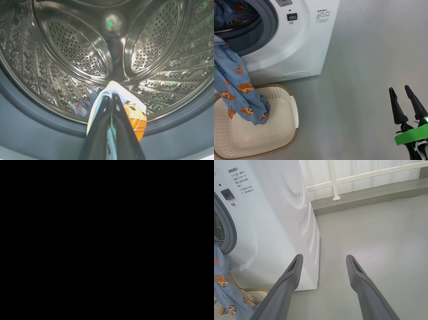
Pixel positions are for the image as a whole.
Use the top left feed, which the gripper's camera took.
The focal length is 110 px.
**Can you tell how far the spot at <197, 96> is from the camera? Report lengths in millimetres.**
Somewhere near 180 mm.

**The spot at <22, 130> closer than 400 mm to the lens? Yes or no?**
Yes.

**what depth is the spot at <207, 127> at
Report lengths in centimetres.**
14.3 cm from the camera.

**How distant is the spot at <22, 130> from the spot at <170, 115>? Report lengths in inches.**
roughly 9.6 in

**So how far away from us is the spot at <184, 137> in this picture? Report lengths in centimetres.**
About 16.4 cm.

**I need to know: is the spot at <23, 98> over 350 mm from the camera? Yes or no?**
No.

